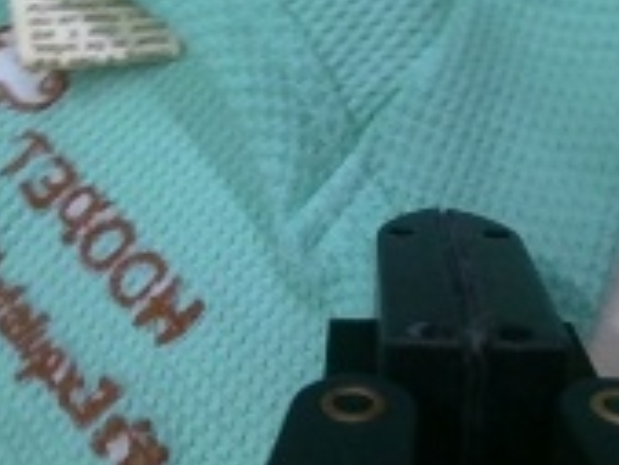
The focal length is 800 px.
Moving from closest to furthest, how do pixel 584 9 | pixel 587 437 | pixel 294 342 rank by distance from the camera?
pixel 587 437
pixel 294 342
pixel 584 9

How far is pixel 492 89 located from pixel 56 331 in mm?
75

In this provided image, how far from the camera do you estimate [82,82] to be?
141mm

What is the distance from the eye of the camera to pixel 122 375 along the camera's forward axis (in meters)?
0.120

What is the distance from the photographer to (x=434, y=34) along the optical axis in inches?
4.64

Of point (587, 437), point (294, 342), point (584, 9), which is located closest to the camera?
point (587, 437)

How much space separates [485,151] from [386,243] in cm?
2.6

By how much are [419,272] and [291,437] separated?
2.6 centimetres

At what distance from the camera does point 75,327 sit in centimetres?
12.4

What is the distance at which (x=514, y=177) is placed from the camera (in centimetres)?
10.5

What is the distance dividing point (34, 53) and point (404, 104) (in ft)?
0.206

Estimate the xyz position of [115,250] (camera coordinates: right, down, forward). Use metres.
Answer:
(-0.030, 0.003, 0.128)

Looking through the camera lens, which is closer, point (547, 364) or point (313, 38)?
point (547, 364)

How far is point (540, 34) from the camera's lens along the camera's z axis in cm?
11.6

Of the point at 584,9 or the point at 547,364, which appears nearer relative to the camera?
the point at 547,364

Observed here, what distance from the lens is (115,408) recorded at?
11.8cm

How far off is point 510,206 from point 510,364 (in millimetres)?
35

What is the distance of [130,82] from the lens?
138mm

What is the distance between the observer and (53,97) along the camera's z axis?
14.1cm

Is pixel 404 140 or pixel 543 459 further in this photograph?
pixel 404 140

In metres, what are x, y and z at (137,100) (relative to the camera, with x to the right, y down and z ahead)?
(-0.029, -0.023, 0.139)

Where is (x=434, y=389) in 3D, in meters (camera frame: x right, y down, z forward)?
(0.012, 0.014, 0.073)

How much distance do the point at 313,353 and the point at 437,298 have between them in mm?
21
